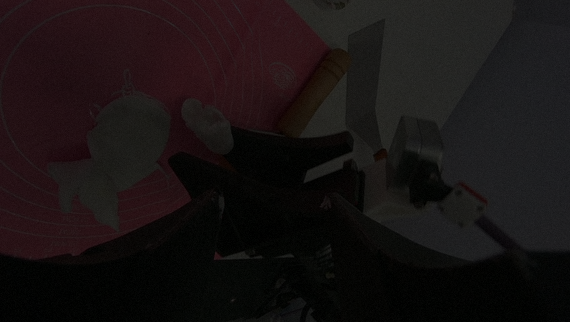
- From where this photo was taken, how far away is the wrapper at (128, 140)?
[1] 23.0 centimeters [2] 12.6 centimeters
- [1]
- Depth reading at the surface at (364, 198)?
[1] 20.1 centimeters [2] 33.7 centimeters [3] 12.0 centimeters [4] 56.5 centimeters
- [1]
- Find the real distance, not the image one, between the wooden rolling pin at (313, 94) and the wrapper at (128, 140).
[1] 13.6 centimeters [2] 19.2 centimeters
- [2]
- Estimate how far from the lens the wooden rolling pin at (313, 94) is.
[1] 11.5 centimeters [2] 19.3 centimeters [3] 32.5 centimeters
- [3]
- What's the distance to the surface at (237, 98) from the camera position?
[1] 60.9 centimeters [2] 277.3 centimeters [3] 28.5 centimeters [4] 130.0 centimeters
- [3]
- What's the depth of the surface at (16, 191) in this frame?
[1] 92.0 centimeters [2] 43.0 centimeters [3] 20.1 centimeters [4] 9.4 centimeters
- [3]
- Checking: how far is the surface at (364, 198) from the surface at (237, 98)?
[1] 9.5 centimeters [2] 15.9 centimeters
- [2]
